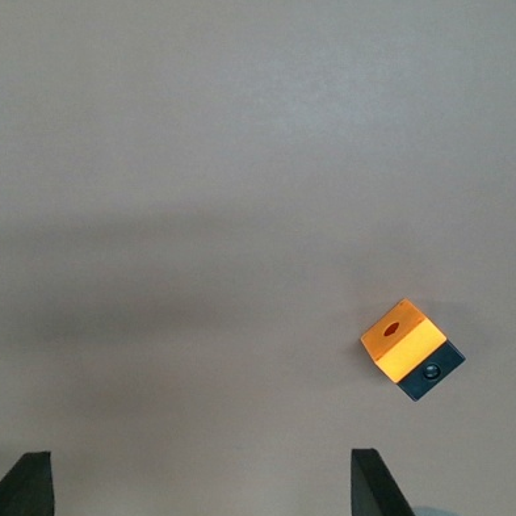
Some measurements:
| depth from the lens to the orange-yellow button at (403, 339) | 52.2 cm |
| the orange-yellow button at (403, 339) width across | 7.0 cm |
